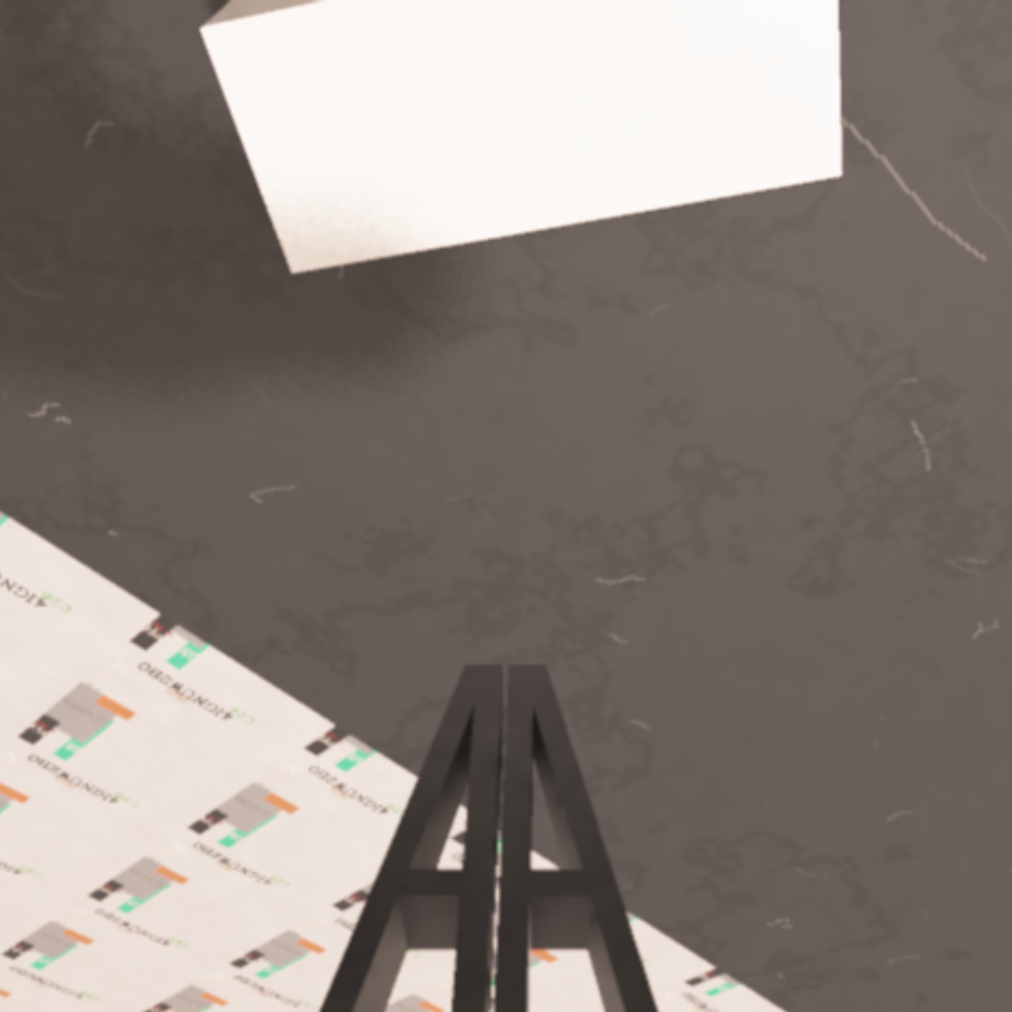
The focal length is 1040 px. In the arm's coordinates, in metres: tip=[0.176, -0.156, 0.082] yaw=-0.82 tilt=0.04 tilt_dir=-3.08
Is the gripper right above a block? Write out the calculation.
Block: at (516, 111)
Going straight down, the gripper lands at: (534, 316)
Offset right in the image ≈ -0.001 m
Offset up in the image ≈ 0.047 m
Image right, in the arm's axes = (cos(yaw), sin(yaw)) = (cos(-0.82), sin(-0.82)) = (0.682, -0.731)
Image up, in the arm's axes = (-sin(yaw), cos(yaw)) = (0.731, 0.682)
Move = offset right · image right + offset up · image up = -0.001 · (0.682, -0.731) + 0.047 · (0.731, 0.682) = (0.034, 0.033) m
Target = tip + move = (0.176, -0.156) + (0.034, 0.033) = (0.210, -0.123) m
Length of the move = √(0.034² + 0.033²) = 0.047 m
Lined up (within 0.02 m)? 0.047 ≥ 0.02, so no
